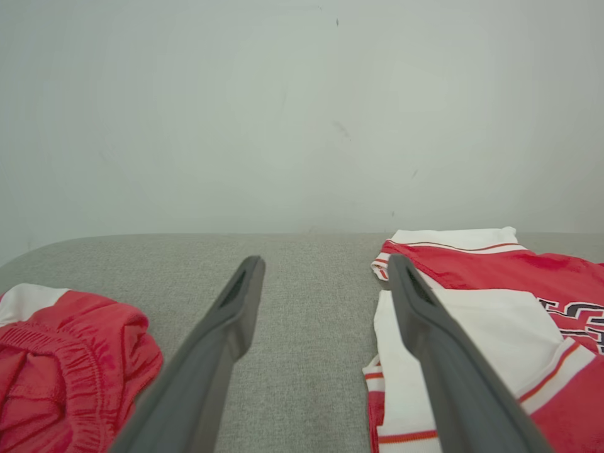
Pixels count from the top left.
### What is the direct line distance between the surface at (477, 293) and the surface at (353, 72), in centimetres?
~42.0 centimetres

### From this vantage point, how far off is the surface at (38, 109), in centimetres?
~51.5 centimetres

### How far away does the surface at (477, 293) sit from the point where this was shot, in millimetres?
~238 millimetres

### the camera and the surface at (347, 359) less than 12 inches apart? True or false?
true

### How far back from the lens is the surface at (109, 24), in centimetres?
~46.4 centimetres

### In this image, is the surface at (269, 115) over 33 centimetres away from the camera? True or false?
true

